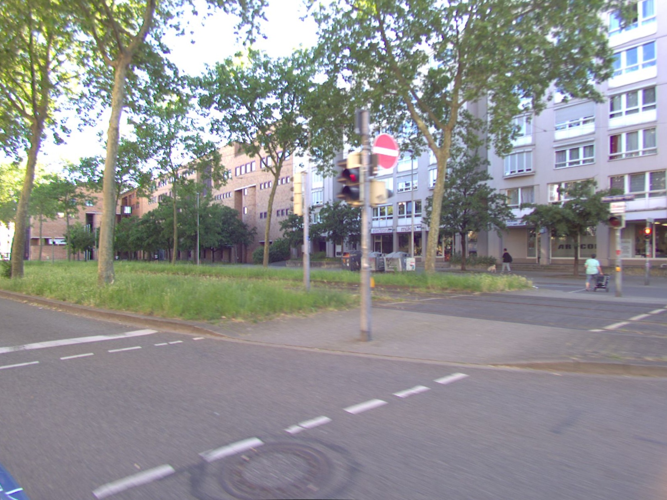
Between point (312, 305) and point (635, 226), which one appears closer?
point (312, 305)

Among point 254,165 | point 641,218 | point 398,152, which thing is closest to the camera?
point 398,152

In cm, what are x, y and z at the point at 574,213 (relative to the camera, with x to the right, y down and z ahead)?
(1375, -204, 2468)

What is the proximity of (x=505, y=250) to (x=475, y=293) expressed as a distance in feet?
80.3

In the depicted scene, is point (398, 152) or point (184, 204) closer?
point (398, 152)

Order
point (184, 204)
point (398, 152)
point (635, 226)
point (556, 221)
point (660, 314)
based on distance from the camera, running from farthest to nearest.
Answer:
point (184, 204)
point (635, 226)
point (556, 221)
point (660, 314)
point (398, 152)

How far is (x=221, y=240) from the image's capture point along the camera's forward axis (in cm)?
5196

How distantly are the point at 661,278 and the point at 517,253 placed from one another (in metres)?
11.3

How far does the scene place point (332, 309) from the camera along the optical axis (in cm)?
981

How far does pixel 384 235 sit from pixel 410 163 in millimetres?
8428

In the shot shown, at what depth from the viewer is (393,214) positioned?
1701 inches

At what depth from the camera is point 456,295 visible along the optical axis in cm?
1428

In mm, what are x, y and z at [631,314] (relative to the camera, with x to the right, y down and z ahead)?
(6620, 1406, 9676)

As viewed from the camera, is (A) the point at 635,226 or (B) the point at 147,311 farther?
(A) the point at 635,226

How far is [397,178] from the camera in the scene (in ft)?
140

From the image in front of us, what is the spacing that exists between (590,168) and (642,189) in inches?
129

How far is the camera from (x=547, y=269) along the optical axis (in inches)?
1219

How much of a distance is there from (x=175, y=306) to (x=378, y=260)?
24505mm

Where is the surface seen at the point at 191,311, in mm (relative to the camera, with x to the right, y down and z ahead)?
(-2932, 1236, 8442)

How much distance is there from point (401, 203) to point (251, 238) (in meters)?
25.6

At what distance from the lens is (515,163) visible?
3327 centimetres

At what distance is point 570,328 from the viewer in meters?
7.54

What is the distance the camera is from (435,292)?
14.8m
